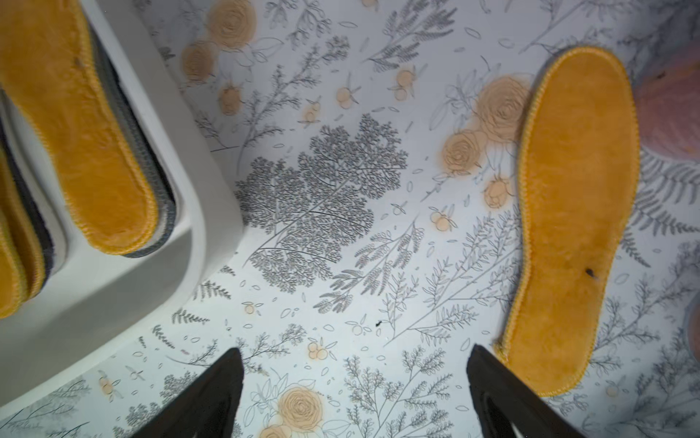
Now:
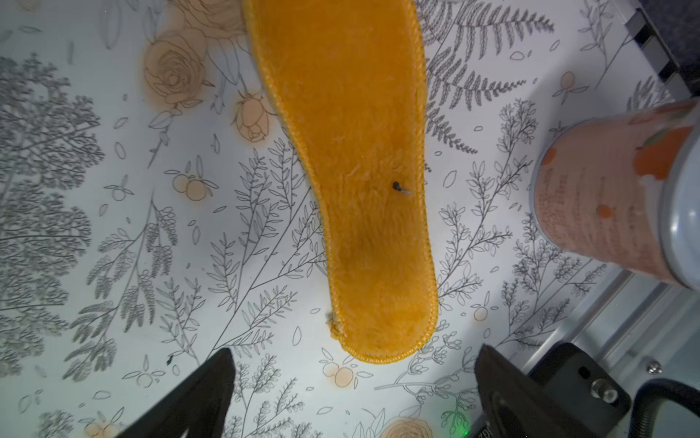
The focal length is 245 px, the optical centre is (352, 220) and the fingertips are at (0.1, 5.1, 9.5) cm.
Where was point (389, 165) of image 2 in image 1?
[587, 256]
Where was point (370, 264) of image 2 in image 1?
[548, 317]
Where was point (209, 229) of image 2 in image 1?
[440, 250]
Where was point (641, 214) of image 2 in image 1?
out of view
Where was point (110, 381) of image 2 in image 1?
[337, 321]
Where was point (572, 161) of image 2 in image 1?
out of view
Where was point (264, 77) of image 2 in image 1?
[519, 174]
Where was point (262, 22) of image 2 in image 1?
[533, 144]
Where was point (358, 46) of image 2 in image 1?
[592, 175]
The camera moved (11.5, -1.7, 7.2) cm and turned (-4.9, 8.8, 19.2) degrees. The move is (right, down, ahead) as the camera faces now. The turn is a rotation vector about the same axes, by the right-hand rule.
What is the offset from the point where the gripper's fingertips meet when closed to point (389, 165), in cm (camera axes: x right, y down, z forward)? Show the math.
Same point in image 1: (587, 256)
Lens distortion: small
With the camera's turn undone = (587, 256) rotated by (4.9, -8.8, -19.2) degrees = (520, 168)
Shift in x = 520 - 389 = 131 px
Pixels from centre = 520 - 352 = 168 px
Depth = (focal length · move right - pixels from centre · move ahead) / shift = (245 · 11.5 - 168 · 7.2) / 131 = (2817.5 - 1209.6) / 131 = 1607.9 / 131 = 12.3 cm
Right of the camera ≈ 1.9 cm
Down from the camera ≈ -2.6 cm
Offset = (right, down, depth) - fingertips = (1.9, -2.6, 12.3) - (0.1, 5.1, 9.5) = (1.8, -7.7, 2.8) cm
Between the fingers? no
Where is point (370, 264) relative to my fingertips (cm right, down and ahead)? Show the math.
Same point in image 1: (548, 317)
Lens distortion: small
With the camera's turn undone = (548, 317) rotated by (4.9, -8.8, -19.2) degrees = (505, 230)
Shift in x = 505 - 370 = 135 px
Pixels from centre = 505 - 352 = 153 px
Depth = (focal length · move right - pixels from centre · move ahead) / shift = (245 · 11.5 - 153 · 7.2) / 135 = (2817.5 - 1101.6) / 135 = 1715.9 / 135 = 12.7 cm
Right of the camera ≈ 0.9 cm
Down from the camera ≈ 2.1 cm
Offset = (right, down, depth) - fingertips = (0.9, 2.1, 12.7) - (0.1, 5.1, 9.5) = (0.8, -3.0, 3.2) cm
Between the fingers? no
